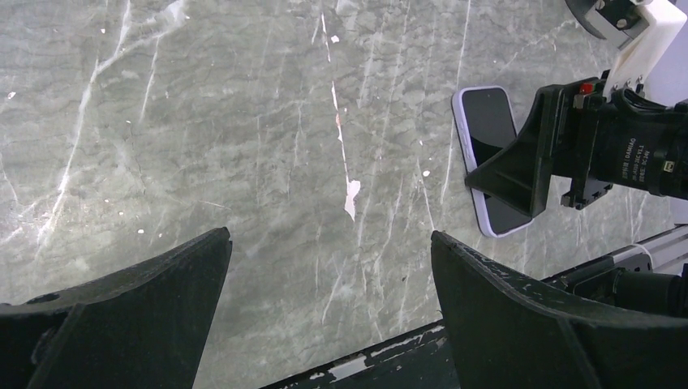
Guess how far the point at (223,113) is from the lens. Give it in millimeters. Digits only. -> 243
From where this photo was taken, how far away is the point at (31,48)? Give it in millimeters. Digits only. -> 196
depth from camera for the point at (531,215)
Give it in millimeters. Digits only. -> 278
The point at (174,70) is how far from the camera? Give it in millimeters. Digits only. -> 231
Does the point at (323,220) or the point at (146,190) sit farther from the camera? -> point at (323,220)
Depth estimate for the point at (349,231), please. Give it in millimeters. Digits only. -> 281
